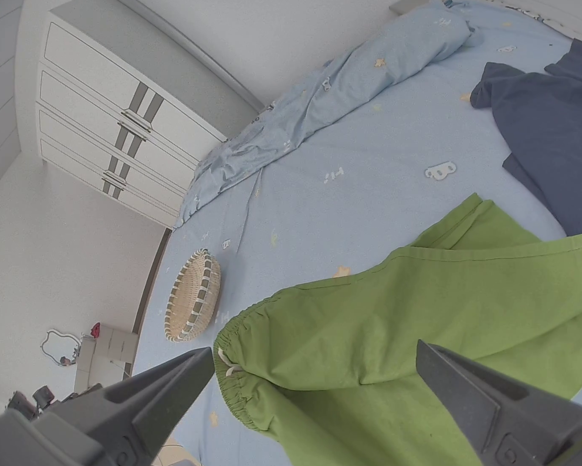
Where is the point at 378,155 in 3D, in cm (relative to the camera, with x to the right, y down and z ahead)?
(17.3, -15.8, 40.9)

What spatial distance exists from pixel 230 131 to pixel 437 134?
1.32 metres

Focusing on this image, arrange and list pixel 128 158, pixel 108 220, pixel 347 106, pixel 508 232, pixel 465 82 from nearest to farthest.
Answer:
pixel 508 232 < pixel 465 82 < pixel 347 106 < pixel 128 158 < pixel 108 220

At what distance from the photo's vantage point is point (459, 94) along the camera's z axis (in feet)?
1.06

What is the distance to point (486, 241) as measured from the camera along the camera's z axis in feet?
0.67

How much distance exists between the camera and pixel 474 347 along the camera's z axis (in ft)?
0.54

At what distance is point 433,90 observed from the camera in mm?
379

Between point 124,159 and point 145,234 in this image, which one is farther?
point 145,234

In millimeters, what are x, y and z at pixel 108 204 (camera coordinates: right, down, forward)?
(-2516, -409, 2538)

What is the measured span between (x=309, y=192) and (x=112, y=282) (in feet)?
10.68

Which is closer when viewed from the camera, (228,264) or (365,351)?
(365,351)

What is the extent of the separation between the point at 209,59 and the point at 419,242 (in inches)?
70.57

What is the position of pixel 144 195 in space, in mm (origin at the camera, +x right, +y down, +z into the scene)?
(-1398, -363, 1888)

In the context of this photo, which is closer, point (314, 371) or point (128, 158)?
point (314, 371)

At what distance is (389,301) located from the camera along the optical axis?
8.78 inches

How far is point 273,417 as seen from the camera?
0.709 feet

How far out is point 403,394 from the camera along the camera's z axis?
0.633 ft

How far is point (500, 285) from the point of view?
165mm

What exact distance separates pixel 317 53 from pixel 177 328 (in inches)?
66.94

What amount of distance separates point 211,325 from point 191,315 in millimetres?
95

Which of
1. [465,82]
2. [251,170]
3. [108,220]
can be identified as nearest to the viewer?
[465,82]

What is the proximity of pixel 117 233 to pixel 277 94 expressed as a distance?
279.9cm

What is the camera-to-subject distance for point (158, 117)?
3.929 ft
